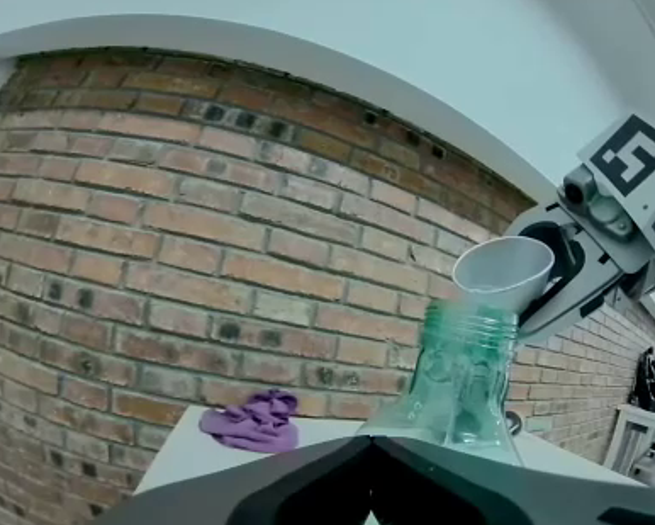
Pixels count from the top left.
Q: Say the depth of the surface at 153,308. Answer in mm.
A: 422 mm
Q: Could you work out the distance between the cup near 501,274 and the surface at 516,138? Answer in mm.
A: 558 mm
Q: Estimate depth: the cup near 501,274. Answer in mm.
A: 186 mm
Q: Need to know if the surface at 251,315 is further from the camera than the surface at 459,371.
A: Yes
